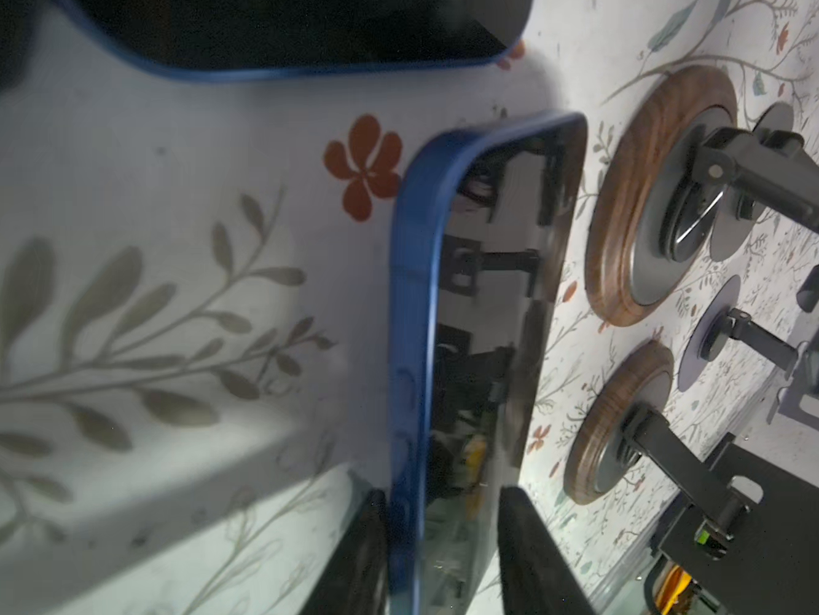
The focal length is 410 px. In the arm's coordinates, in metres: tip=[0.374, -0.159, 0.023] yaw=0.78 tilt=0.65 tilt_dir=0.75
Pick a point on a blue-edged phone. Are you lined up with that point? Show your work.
Blue-edged phone: pixel (489, 294)
Where the gripper would land, going straight down: (427, 488)
Gap right in the image: about 0.023 m
Gap up in the image: about 0.039 m
Image right, in the arm's axes = (cos(yaw), sin(yaw)) = (cos(0.78), sin(0.78)) = (0.711, 0.703)
Image up, in the arm's axes = (-sin(yaw), cos(yaw)) = (-0.703, 0.711)
Move = gap right * image right + gap up * image up = 0.023 * (0.711, 0.703) + 0.039 * (-0.703, 0.711) = (-0.011, 0.044) m
New position = tip + move = (0.374, -0.159) + (-0.011, 0.044) = (0.363, -0.115) m
Length of the move = sqrt((-0.011)^2 + 0.044^2) = 0.045 m
Lined up (within 0.02 m)? 0.045 >= 0.02, so no
